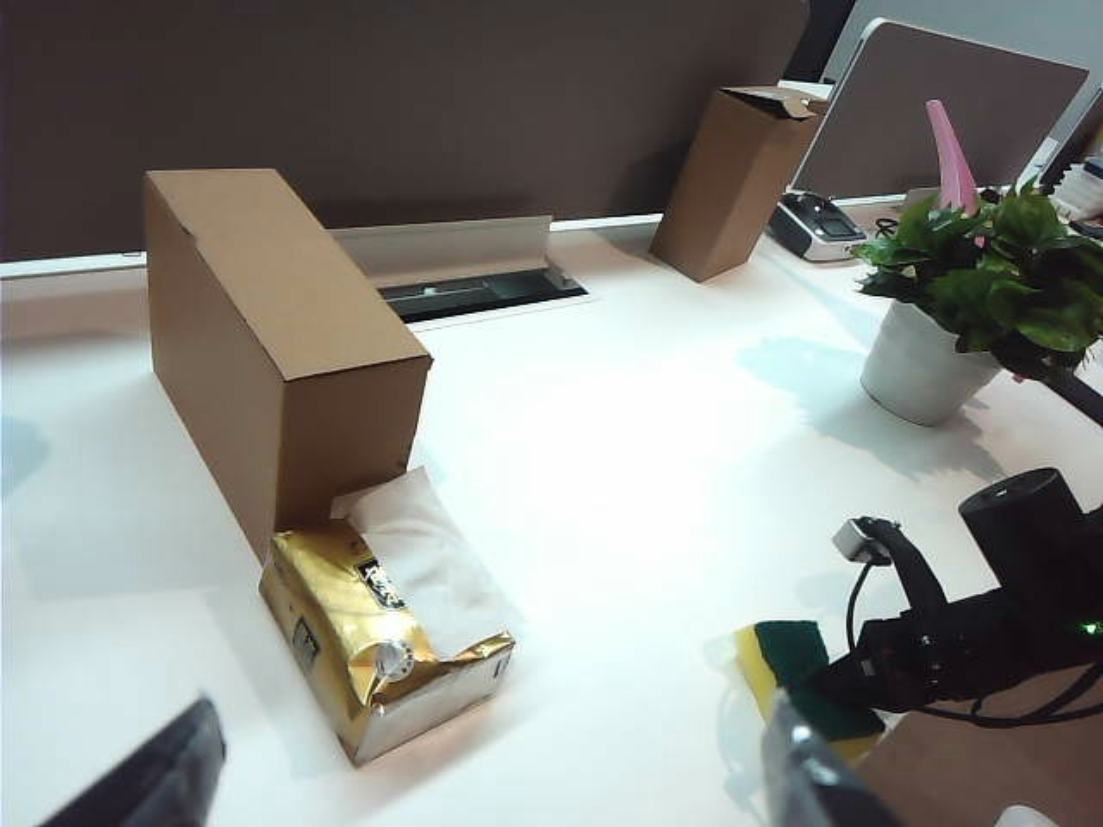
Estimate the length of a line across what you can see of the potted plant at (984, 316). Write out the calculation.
True span ≈ 23.7 cm
Edge pixels: (886, 237), (1055, 373)
Span in the image = √((1055 - 886)² + (373 - 237)²) = 217 px
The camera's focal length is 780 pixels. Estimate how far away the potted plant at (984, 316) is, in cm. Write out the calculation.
Distance = focal length · true span / span in the image = 780 · 23.7 / 217 = 85.2 cm
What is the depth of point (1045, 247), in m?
0.852
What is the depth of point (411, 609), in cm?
46.0
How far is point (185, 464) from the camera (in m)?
0.573
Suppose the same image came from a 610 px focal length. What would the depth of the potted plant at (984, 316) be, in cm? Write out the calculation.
Distance = focal length · true span / span in the image = 610 · 23.7 / 217 = 66.6 cm
